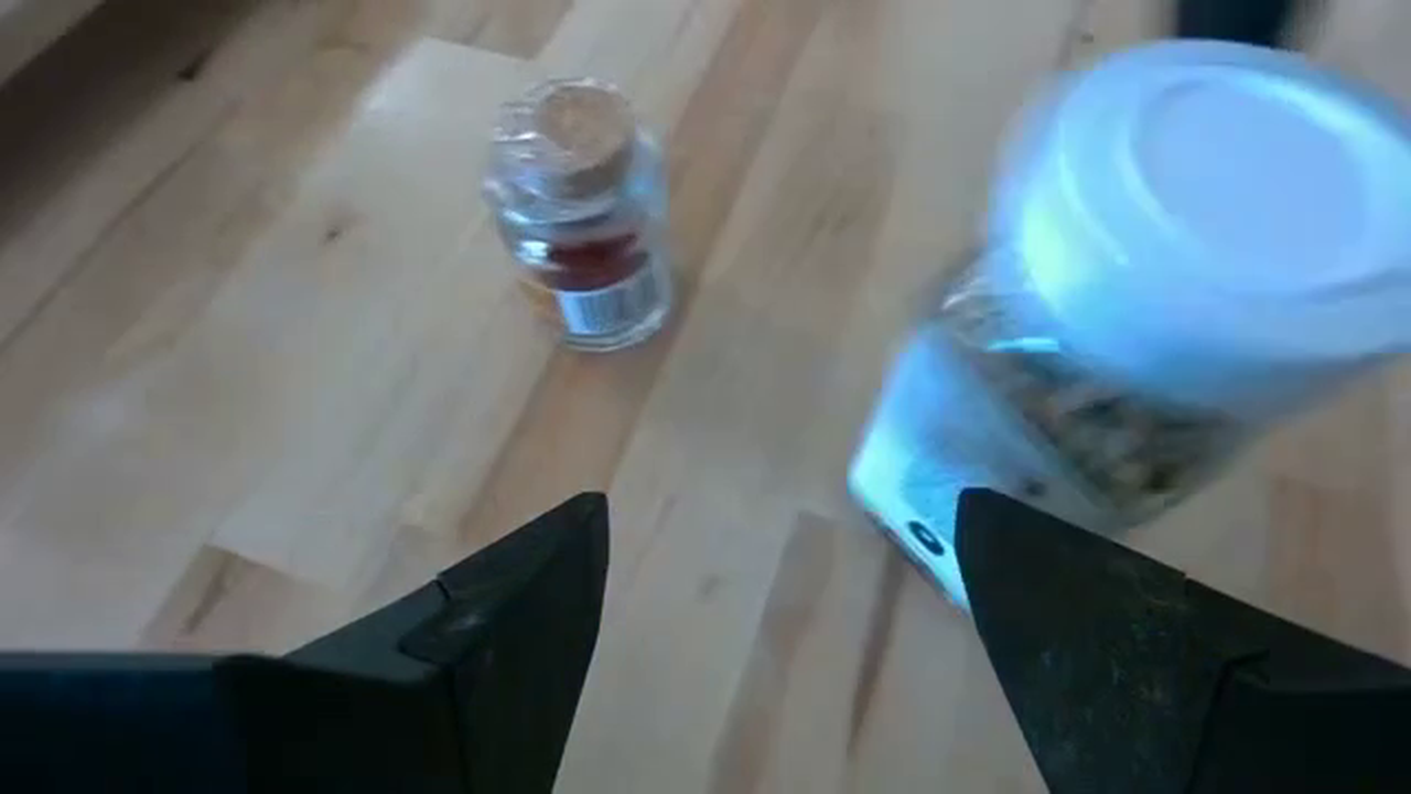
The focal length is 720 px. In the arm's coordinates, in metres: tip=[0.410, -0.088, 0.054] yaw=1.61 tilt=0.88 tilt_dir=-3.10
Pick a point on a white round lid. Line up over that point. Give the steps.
White round lid: pixel (1207, 221)
Where the gripper would land: (757, 619)
Gap right in the picture ≈ 0.042 m
Gap up in the picture ≈ 0.013 m
Picture right, in the arm's axes = (cos(yaw), sin(yaw)) = (cos(1.61), sin(1.61)) = (-0.039, 0.999)
Picture up, in the arm's axes = (-sin(yaw), cos(yaw)) = (-0.999, -0.039)
Move = gap right * picture right + gap up * picture up = 0.042 * (-0.039, 0.999) + 0.013 * (-0.999, -0.039) = (-0.015, 0.041) m
Target = tip + move = (0.410, -0.088) + (-0.015, 0.041) = (0.395, -0.047) m
Distance to move = sqrt((-0.015)^2 + 0.041^2) = 0.044 m
Lined up before moving (within 0.02 m)? 0.044 >= 0.02, so no
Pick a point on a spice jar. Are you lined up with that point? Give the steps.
Spice jar: pixel (576, 179)
Where the gripper would land: (757, 619)
Gap right in the picture ≈ -0.037 m
Gap up in the picture ≈ 0.074 m
Picture right, in the arm's axes = (cos(yaw), sin(yaw)) = (cos(1.61), sin(1.61)) = (-0.039, 0.999)
Picture up, in the arm's axes = (-sin(yaw), cos(yaw)) = (-0.999, -0.039)
Move = gap right * picture right + gap up * picture up = -0.037 * (-0.039, 0.999) + 0.074 * (-0.999, -0.039) = (-0.072, -0.040) m
Target = tip + move = (0.410, -0.088) + (-0.072, -0.040) = (0.338, -0.128) m
Distance to move = sqrt((-0.072)^2 + (-0.040)^2) = 0.082 m
Lined up (within 0.02 m)? 0.082 >= 0.02, so no
